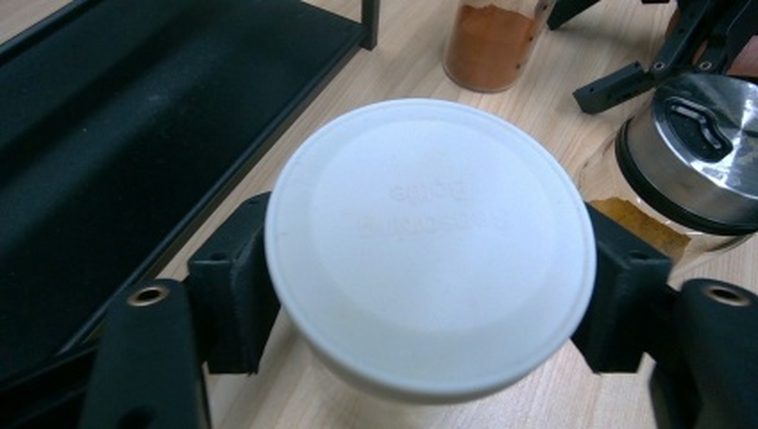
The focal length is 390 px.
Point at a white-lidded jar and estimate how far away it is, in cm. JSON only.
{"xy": [429, 242], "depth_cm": 8.0}
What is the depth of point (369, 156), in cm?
9.0
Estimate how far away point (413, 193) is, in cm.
8.5
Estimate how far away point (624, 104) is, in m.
0.32
